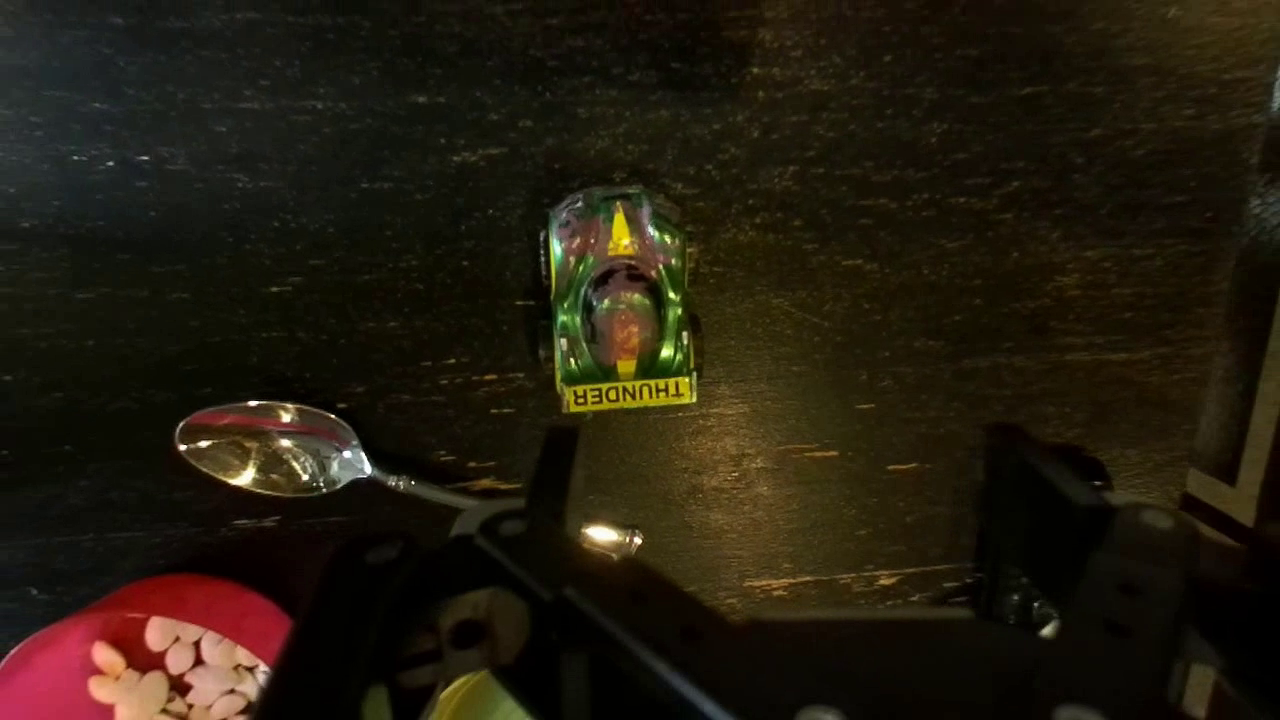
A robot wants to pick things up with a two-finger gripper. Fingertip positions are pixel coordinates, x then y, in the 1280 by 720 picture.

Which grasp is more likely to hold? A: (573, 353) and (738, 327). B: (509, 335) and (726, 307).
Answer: B

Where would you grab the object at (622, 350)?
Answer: [[522, 298], [711, 280]]

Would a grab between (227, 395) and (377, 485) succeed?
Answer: No

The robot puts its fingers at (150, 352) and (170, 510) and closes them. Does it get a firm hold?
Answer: No

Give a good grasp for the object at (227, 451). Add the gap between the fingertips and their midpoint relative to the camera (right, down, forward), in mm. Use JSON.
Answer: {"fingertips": [[241, 504], [348, 382]], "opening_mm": 73, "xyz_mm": [-146, 33, 306]}

